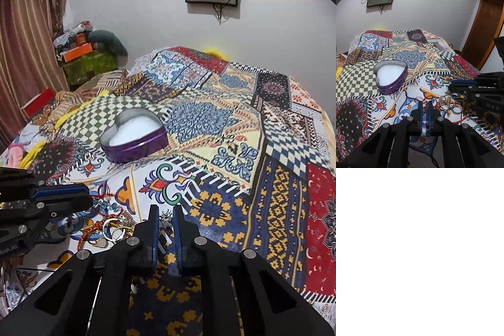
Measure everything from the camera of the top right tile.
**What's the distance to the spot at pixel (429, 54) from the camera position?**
roughly 278mm

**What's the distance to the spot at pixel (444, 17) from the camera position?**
roughly 1112mm

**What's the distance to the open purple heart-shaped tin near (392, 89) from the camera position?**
roughly 185mm

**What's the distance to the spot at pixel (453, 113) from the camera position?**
roughly 128mm

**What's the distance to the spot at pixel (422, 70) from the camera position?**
roughly 218mm

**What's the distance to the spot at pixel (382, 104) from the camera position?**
roughly 168mm

